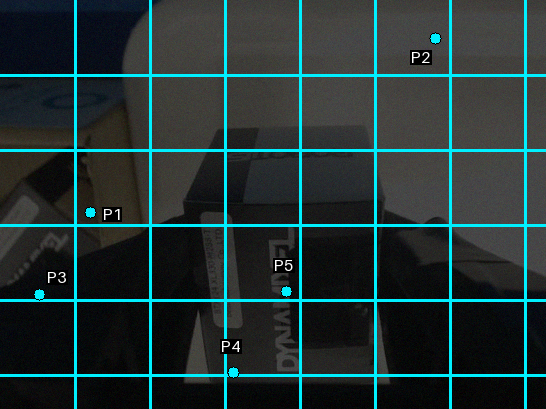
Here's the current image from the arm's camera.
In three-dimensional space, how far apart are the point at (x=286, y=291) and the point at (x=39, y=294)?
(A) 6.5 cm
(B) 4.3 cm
(A) 6.5 cm
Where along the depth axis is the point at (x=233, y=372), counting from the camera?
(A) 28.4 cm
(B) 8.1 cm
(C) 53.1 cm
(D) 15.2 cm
(D) 15.2 cm
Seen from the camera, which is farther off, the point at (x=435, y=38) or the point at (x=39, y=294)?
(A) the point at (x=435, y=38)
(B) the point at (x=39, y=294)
(A) the point at (x=435, y=38)
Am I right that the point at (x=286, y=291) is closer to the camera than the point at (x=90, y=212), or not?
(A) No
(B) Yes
(B) Yes
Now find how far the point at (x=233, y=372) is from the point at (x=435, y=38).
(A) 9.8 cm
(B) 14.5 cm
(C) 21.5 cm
(B) 14.5 cm
